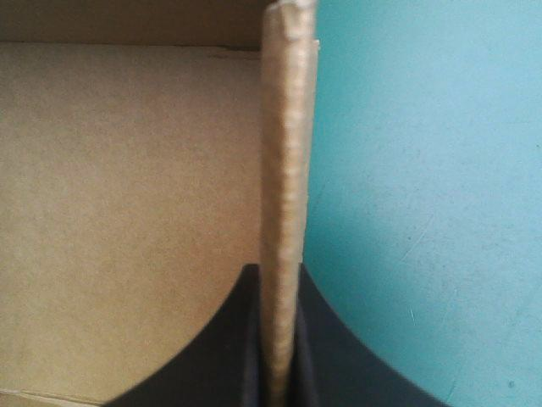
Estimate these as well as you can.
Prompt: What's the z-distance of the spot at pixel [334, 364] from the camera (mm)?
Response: about 72mm

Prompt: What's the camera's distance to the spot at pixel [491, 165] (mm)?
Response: about 326mm

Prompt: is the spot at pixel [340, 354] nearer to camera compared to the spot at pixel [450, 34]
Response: yes

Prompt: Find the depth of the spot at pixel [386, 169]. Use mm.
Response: about 349mm

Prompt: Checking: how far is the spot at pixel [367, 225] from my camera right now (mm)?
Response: about 343mm

